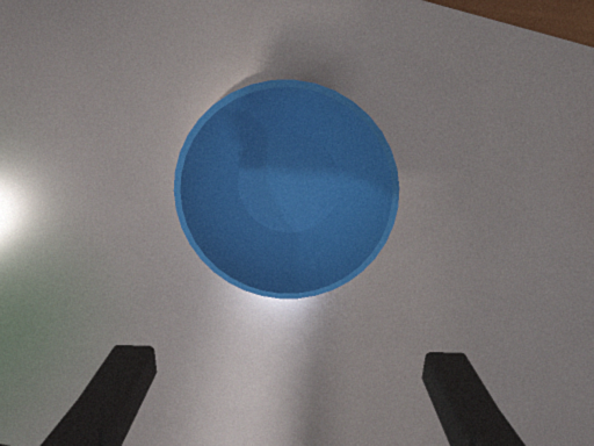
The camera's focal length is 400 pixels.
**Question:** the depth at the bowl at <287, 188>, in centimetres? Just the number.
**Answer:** 20.8

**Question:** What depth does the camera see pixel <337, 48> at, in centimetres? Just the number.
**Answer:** 19.0

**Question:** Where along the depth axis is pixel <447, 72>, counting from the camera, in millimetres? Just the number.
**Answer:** 192

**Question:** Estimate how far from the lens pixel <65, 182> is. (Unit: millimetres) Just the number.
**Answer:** 214

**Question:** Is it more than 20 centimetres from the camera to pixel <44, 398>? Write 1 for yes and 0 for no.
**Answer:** 1

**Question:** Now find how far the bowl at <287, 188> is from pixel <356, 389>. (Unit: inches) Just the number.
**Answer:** 5.4

